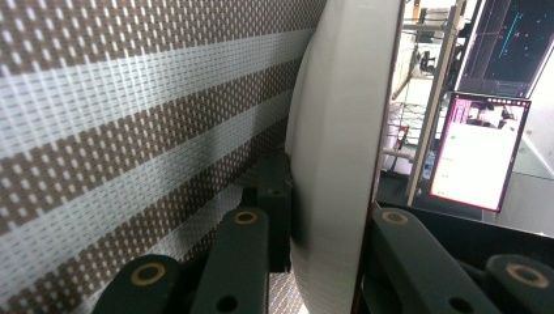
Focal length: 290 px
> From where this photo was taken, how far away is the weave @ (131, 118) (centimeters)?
5.9
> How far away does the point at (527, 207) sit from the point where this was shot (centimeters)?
371.4
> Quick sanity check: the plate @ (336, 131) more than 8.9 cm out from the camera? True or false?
False
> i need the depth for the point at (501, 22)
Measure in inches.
52.7
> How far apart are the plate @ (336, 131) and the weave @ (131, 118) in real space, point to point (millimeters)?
46
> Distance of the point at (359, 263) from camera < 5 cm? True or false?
False
